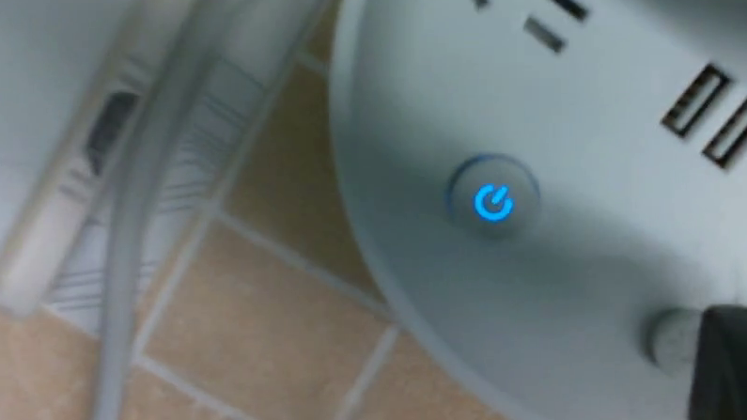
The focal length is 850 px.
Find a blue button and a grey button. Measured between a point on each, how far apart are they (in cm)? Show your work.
Blue button: pixel (492, 202), depth ≈ 15.3 cm
Grey button: pixel (667, 337), depth ≈ 15.5 cm
Difference across the image ≈ 4.0 cm
Depth difference = 15.5 − 15.3 = 0.2 cm
Straight-line distance = √(difference across the image² + depth difference²) = √(4.0² + 0.2²) = 4.0 cm
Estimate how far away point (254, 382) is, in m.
0.193
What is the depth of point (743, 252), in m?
0.153
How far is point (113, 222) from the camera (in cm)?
18.3
